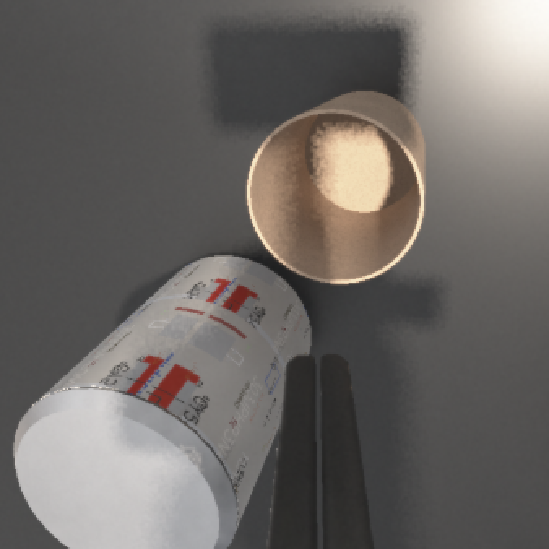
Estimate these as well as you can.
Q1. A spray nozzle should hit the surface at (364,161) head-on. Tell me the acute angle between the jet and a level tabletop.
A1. around 90°

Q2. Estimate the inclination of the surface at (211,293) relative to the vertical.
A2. around 0°

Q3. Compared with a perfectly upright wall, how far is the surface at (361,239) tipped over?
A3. around 1°

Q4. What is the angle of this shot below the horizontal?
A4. around 61°

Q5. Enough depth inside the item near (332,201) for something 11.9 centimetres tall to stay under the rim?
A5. no

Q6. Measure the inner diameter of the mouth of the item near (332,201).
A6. around 5.0 centimetres

